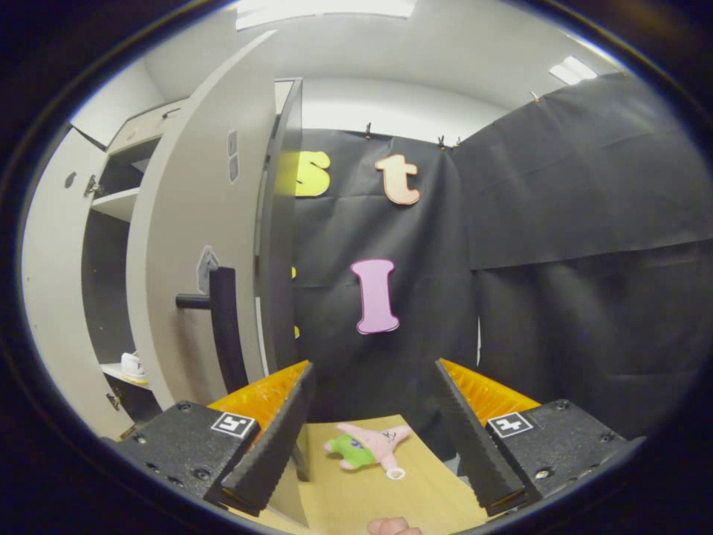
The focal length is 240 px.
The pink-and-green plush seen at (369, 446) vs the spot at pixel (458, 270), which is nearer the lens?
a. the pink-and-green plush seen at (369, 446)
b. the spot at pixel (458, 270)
a
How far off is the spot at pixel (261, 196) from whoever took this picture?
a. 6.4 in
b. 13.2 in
b
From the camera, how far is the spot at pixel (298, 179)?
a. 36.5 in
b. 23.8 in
a
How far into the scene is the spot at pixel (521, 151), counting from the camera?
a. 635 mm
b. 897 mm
a
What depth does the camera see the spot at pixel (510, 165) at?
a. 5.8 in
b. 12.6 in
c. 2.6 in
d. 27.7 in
d
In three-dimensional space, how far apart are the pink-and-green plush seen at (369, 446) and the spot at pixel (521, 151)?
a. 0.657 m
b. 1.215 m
b
